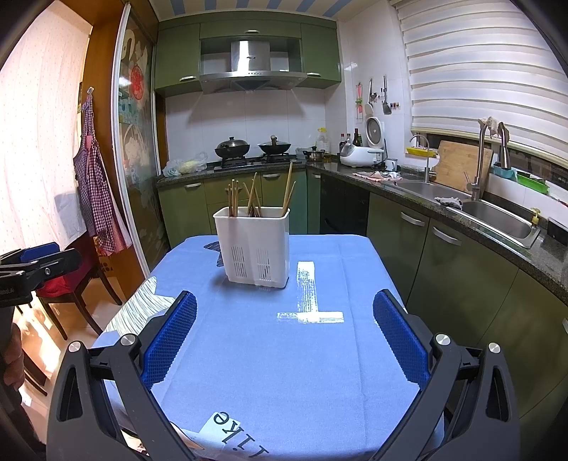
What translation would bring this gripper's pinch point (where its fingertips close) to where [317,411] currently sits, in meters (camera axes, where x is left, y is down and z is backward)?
(-0.044, 0.187, -0.076)

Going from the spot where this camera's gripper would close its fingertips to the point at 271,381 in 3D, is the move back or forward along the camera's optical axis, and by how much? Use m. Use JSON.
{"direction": "forward", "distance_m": 0.124}

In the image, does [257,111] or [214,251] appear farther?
[257,111]

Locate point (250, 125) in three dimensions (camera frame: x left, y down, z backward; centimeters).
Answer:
(32.4, -111.5, -204.2)

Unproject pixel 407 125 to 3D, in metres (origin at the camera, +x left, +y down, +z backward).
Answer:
(-0.926, -0.798, -1.272)

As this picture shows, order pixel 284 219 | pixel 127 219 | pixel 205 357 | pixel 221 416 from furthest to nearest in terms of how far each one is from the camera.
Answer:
pixel 127 219 > pixel 284 219 > pixel 205 357 > pixel 221 416

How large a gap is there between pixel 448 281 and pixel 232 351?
0.737 meters

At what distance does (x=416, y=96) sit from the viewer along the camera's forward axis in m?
1.130

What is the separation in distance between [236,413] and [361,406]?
0.160 metres

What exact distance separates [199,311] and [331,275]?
29.4 cm

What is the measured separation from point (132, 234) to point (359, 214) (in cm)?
133.0

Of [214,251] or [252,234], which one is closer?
[252,234]

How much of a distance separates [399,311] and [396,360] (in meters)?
0.263

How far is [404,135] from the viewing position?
130.0 centimetres

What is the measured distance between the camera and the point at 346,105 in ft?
5.799

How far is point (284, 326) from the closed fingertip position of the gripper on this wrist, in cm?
25.4

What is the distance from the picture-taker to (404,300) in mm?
864

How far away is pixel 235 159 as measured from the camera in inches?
74.54

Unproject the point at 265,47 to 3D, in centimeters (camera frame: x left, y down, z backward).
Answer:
(15.9, -174.2, -148.5)

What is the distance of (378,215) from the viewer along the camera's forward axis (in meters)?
0.994

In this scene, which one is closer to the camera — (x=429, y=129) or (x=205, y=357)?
(x=205, y=357)

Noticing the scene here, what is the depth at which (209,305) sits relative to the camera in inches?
15.96

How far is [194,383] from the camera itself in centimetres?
24.2

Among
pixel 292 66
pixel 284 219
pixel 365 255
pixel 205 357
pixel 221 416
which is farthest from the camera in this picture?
pixel 292 66

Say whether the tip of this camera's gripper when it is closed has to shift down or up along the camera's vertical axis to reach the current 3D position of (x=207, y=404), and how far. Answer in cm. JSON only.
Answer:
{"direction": "down", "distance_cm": 19.1}

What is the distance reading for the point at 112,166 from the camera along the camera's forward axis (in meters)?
0.927

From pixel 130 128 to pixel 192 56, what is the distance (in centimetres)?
90.9
